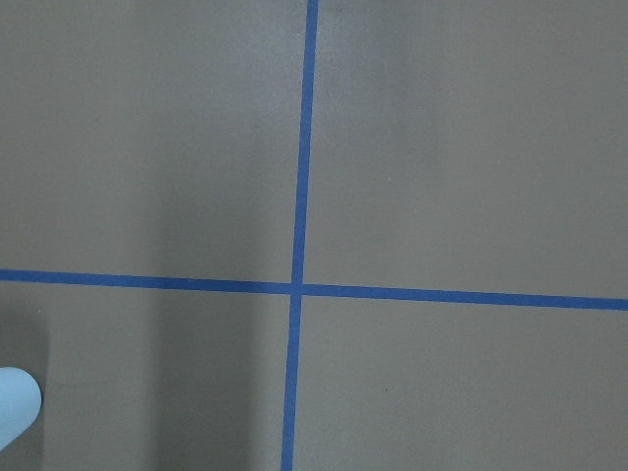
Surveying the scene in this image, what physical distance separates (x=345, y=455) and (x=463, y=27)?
0.40 meters

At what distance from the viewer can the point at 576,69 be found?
42.0cm

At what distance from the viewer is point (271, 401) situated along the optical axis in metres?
0.40

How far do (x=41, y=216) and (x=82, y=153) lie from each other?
0.07 meters

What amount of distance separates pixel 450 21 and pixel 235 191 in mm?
255

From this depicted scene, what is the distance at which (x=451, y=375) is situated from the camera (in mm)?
401

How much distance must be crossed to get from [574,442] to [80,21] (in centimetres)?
58.8

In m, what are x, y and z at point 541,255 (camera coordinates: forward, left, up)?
(0.409, -0.205, -0.018)

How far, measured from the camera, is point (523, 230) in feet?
1.34

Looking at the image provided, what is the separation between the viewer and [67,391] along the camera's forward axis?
39.6 centimetres

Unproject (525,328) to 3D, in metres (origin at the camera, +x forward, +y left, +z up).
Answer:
(0.404, -0.188, -0.083)

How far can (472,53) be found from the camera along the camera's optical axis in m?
0.42

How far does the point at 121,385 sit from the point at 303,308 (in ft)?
0.57

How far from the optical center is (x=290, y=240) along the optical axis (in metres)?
0.41

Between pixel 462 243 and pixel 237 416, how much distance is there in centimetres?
25.1

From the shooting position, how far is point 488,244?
16.10 inches

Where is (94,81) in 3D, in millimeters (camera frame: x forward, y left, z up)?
(415, 201, 142)

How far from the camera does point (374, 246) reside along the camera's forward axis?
40.8cm
